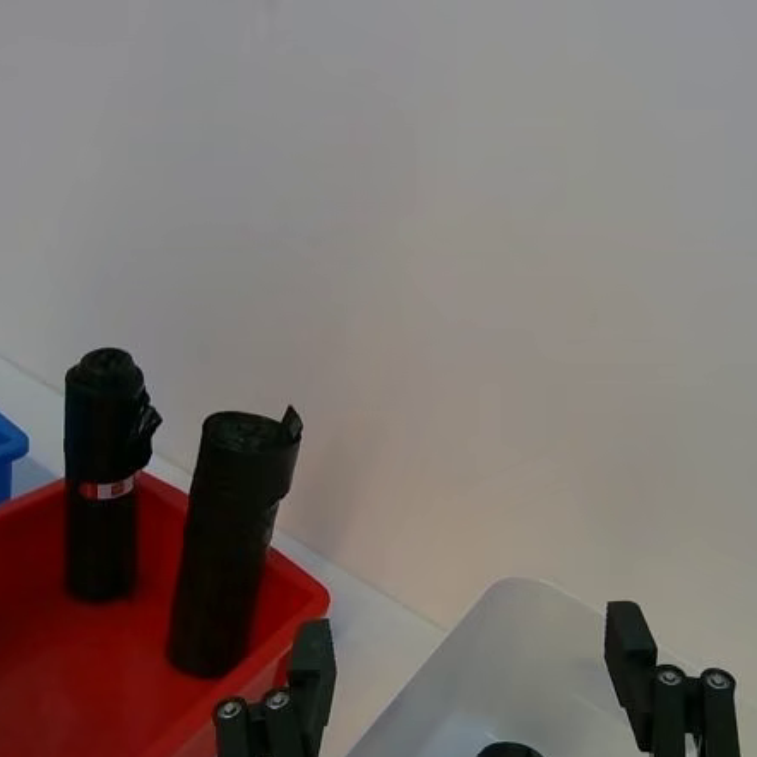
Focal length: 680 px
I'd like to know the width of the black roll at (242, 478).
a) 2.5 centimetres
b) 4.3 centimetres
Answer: b
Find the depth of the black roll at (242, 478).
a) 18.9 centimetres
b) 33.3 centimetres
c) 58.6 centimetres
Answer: b
